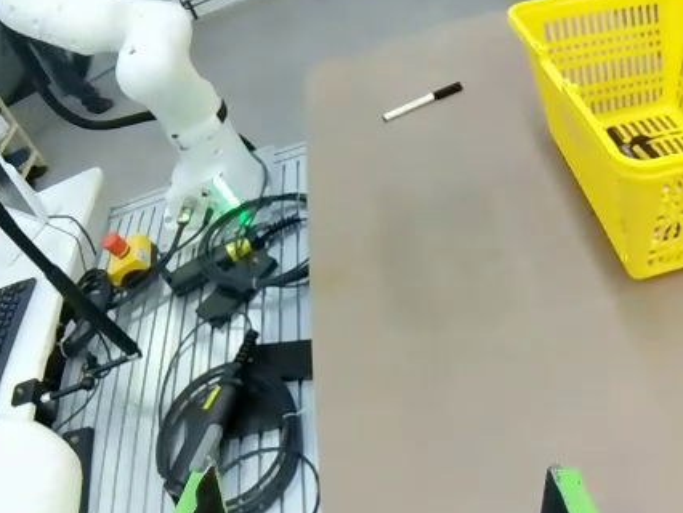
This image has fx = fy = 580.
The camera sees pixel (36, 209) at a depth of 1093 mm.
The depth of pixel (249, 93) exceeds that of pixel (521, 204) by 2483 mm.
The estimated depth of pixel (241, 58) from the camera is 3572 mm.
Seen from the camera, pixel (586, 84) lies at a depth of 700 mm.
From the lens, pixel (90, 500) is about 758 mm away.
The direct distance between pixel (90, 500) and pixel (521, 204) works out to 735 mm.
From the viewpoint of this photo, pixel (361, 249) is 720 mm away.
